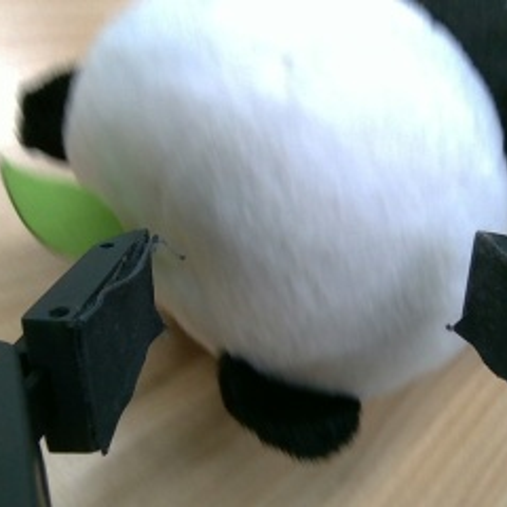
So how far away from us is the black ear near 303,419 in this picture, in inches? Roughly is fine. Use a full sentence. The black ear near 303,419 is at a depth of 5 inches.
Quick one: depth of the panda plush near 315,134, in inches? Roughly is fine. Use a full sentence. The panda plush near 315,134 lies at roughly 4 inches from the camera.
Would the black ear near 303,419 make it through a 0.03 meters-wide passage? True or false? true
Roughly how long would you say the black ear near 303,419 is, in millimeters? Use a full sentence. Lengthwise, the black ear near 303,419 comes in at around 38 millimeters.
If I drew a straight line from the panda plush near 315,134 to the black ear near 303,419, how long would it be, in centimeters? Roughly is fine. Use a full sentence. Going straight from the panda plush near 315,134 to the black ear near 303,419 covers 7 centimeters.
